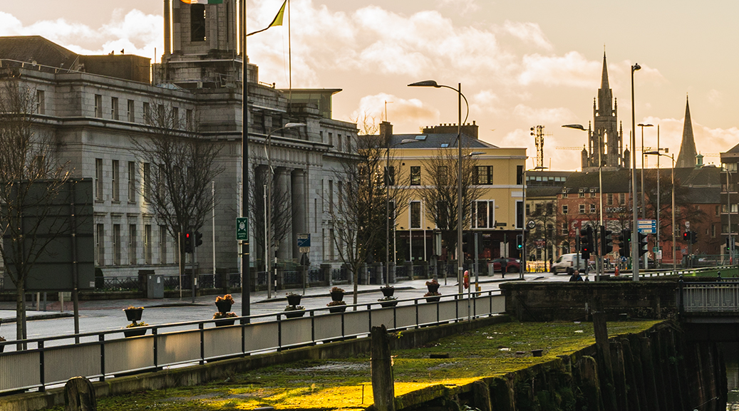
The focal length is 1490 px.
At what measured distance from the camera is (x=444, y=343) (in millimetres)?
41433

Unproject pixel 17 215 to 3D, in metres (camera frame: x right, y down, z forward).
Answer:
(-9.47, 0.27, 40.57)

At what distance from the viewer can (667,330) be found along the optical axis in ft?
160

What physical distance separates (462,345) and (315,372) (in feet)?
35.1

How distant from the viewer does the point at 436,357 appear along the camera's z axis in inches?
1407

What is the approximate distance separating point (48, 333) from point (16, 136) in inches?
979

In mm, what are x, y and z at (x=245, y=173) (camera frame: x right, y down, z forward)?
(-3973, -1030, 48015)

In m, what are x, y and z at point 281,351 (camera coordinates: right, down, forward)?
(-1.89, 3.16, 32.40)

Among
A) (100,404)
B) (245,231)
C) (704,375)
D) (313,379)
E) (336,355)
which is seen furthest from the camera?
(704,375)

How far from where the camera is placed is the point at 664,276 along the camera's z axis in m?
79.0

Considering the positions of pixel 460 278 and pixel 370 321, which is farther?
pixel 460 278

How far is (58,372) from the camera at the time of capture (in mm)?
24140

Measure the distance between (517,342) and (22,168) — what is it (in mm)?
28981

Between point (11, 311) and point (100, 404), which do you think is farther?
point (11, 311)

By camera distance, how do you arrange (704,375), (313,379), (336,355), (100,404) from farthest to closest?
(704,375) > (336,355) > (313,379) > (100,404)

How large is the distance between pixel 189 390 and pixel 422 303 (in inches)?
705

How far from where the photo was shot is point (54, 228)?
27.9m

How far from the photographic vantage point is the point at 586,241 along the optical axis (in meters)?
63.8

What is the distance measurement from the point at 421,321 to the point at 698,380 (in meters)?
17.7

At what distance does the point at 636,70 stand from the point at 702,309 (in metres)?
18.3

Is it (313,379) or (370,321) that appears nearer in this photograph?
(313,379)

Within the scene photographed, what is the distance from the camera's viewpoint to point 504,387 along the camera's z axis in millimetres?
29472

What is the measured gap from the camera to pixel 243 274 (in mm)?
43941
